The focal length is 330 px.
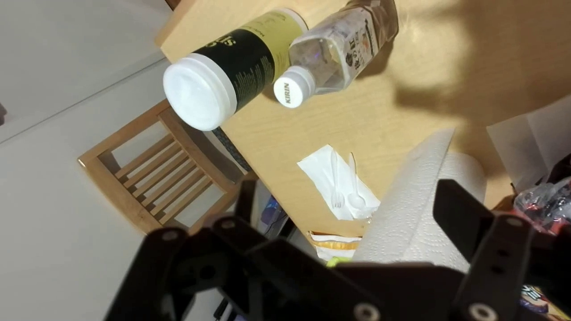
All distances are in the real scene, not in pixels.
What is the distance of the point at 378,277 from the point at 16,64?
149.9 centimetres

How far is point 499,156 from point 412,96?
133 mm

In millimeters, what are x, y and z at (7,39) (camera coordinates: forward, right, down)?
(1167, -997, -435)

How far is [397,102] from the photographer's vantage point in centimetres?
47.4

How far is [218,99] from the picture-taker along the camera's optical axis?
347 millimetres

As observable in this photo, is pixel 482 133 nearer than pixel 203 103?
No

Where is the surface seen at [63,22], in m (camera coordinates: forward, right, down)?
(1.319, -0.904, -0.560)

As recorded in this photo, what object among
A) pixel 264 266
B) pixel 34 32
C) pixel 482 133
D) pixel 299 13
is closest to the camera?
pixel 264 266

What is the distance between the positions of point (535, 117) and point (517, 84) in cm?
4.4

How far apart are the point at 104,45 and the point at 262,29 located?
1290 millimetres

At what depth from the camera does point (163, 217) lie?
1202mm

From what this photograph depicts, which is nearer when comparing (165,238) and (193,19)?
(165,238)

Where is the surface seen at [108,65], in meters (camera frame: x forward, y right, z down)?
(1.394, -0.762, -0.410)

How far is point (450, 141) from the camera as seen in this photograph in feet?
1.42

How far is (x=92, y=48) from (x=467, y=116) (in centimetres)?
146.9

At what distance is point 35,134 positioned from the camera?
113.0 cm

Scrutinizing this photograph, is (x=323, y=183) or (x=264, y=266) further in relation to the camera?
(x=323, y=183)

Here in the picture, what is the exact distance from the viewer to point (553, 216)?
0.36m

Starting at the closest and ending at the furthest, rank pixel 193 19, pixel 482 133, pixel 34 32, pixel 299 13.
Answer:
pixel 482 133 → pixel 299 13 → pixel 193 19 → pixel 34 32

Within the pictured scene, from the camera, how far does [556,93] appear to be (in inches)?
14.47

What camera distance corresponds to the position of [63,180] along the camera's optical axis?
1145mm

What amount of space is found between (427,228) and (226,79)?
263mm

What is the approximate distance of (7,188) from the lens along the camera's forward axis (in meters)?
1.04
